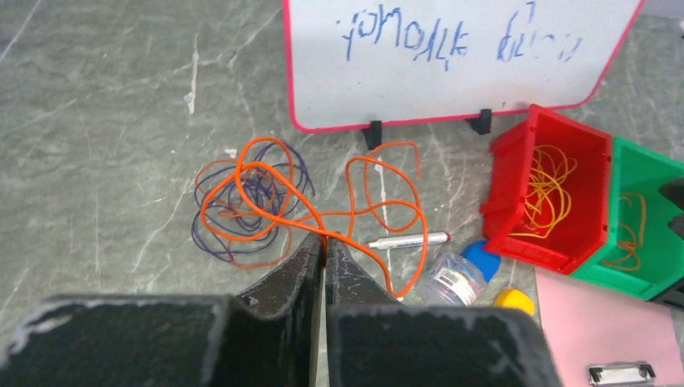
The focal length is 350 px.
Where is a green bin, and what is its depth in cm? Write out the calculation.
Pixel: (644, 169)
Edges: (621, 292), (665, 157)
Span in the image = √((665 - 621)² + (292 - 157)²) = 142 px
Real span ≈ 18.2 cm
Depth = focal length · real span / span in the image = 350 · 18.2 / 142 = 44.9 cm
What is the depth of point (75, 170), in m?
0.363
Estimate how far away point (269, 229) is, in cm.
38.9
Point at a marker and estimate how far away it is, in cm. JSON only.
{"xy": [406, 241], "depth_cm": 41.9}
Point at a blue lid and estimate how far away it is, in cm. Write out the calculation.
Pixel: (485, 260)
Edges: (470, 244), (496, 271)
Span in the image = √((496 - 470)² + (271 - 244)²) = 37 px
Real span ≈ 4.4 cm
Depth = focal length · real span / span in the image = 350 · 4.4 / 37 = 41.6 cm
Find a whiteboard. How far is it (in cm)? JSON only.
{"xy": [398, 62], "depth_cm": 37.6}
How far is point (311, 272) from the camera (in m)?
0.097
